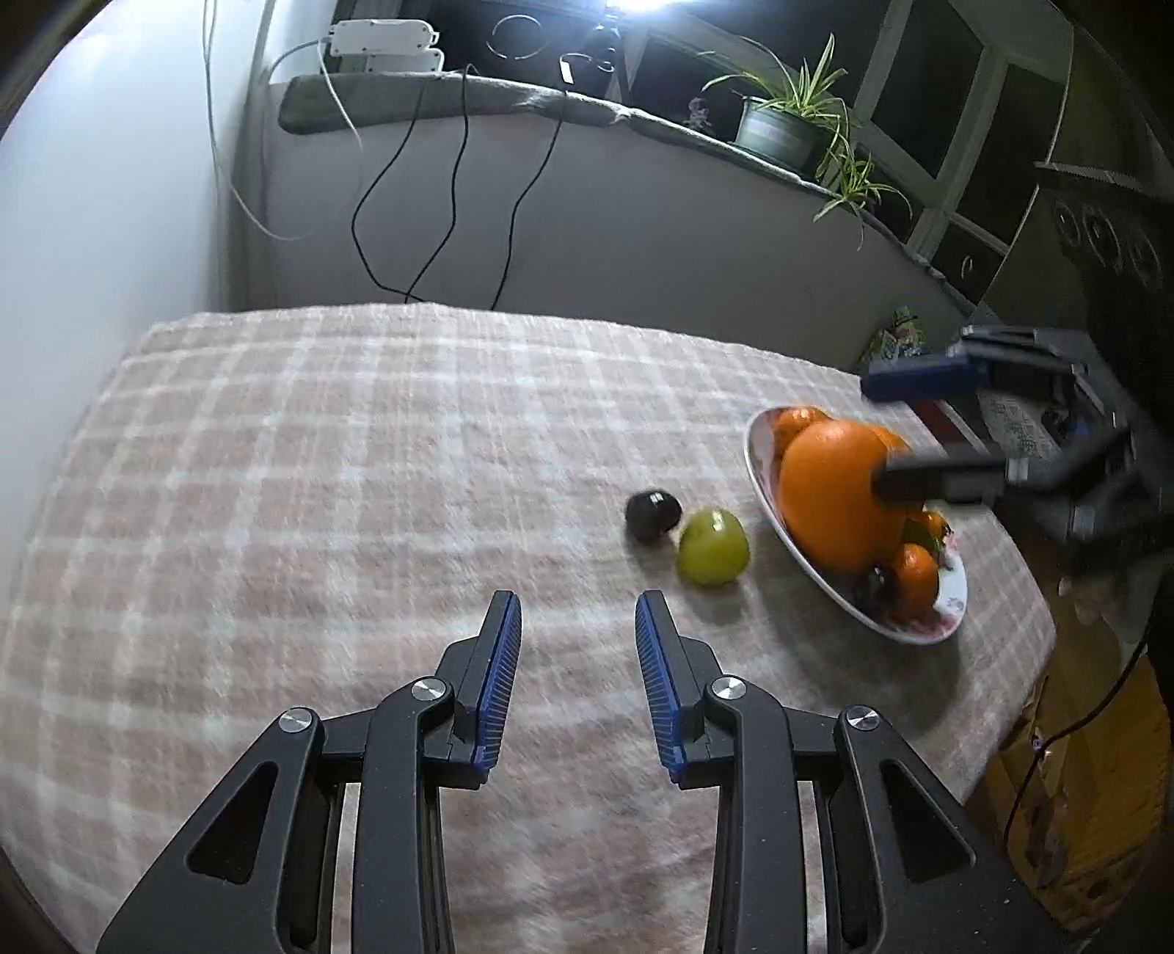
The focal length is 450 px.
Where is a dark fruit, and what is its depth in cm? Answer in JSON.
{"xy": [652, 514], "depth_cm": 20.0}
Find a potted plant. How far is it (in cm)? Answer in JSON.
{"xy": [778, 133], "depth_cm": 51.4}
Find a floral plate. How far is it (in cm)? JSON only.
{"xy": [914, 627], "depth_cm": 17.4}
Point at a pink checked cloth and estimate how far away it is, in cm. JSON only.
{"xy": [353, 456], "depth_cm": 19.7}
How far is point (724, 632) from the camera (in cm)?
18.3
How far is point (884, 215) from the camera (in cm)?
137.3
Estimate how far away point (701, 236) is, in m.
0.589
